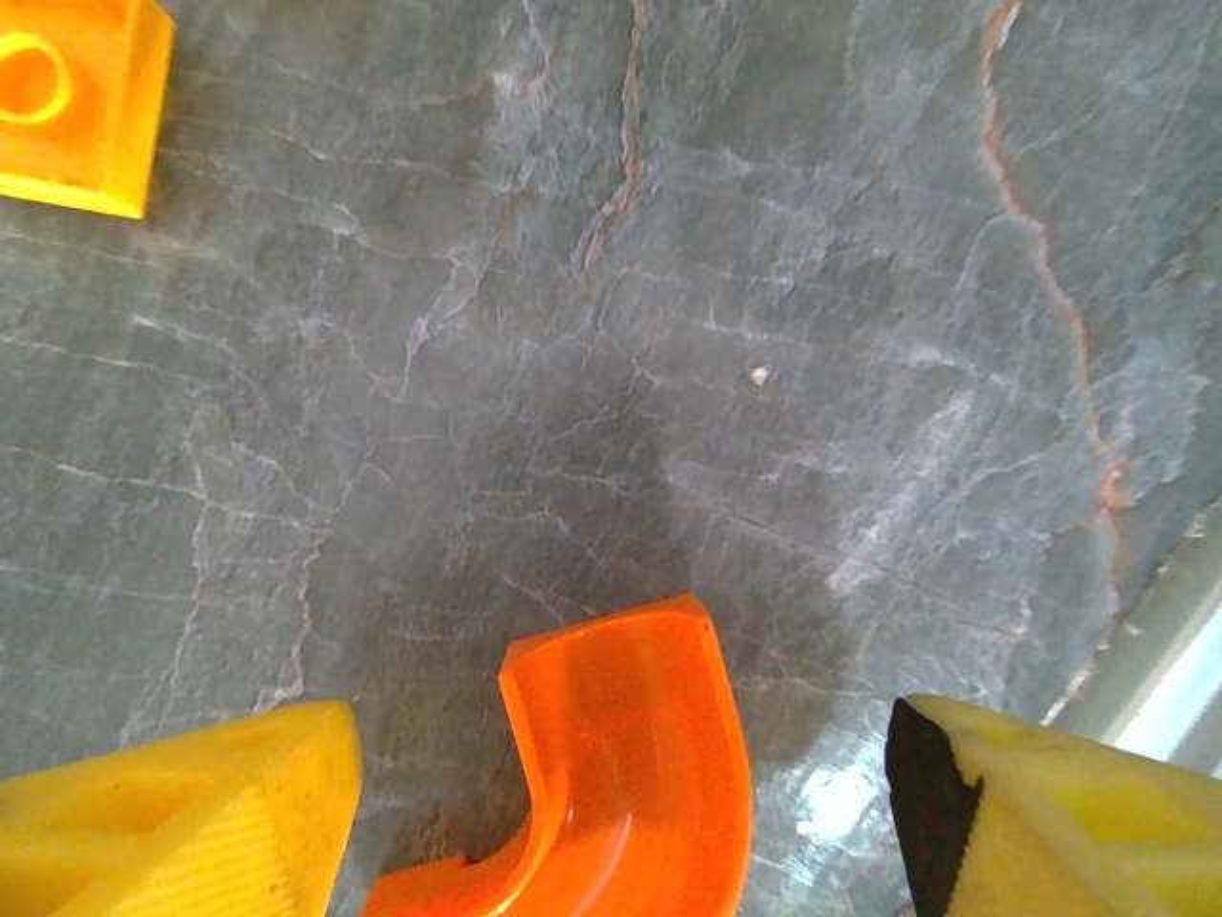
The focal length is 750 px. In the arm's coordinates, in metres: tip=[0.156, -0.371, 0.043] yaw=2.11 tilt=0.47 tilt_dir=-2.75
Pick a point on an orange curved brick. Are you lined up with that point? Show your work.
Orange curved brick: pixel (617, 698)
Spot straight below the gripper: (602, 686)
Offset right in the image: about 0.003 m
Offset up in the image: about -0.002 m
Image right, in the arm's axes = (cos(yaw), sin(yaw)) = (cos(2.11), sin(2.11)) = (-0.513, 0.858)
Image up, in the arm's axes = (-sin(yaw), cos(yaw)) = (-0.858, -0.513)
Move = offset right * image right + offset up * image up = 0.003 * (-0.513, 0.858) + (-0.002) * (-0.858, -0.513) = (0.000, 0.004) m
New position = tip + move = (0.156, -0.371) + (0.000, 0.004) = (0.156, -0.367) m
Length of the move = sqrt(0.000^2 + 0.004^2) = 0.004 m
Lined up (within 0.02 m)? 0.004 < 0.02, so yes
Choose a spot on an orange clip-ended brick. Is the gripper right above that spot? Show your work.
Orange clip-ended brick: pixel (83, 62)
Spot straight below the gripper: (602, 686)
Offset right in the image: about -0.076 m
Offset up in the image: about 0.095 m
Image right, in the arm's axes = (cos(yaw), sin(yaw)) = (cos(2.11), sin(2.11)) = (-0.513, 0.858)
Image up, in the arm's axes = (-sin(yaw), cos(yaw)) = (-0.858, -0.513)
Move = offset right * image right + offset up * image up = -0.076 * (-0.513, 0.858) + 0.095 * (-0.858, -0.513) = (-0.043, -0.114) m
New position = tip + move = (0.156, -0.371) + (-0.043, -0.114) = (0.113, -0.485) m
Length of the move = sqrt((-0.043)^2 + (-0.114)^2) = 0.122 m
Lined up (within 0.02 m)? 0.122 >= 0.02, so no
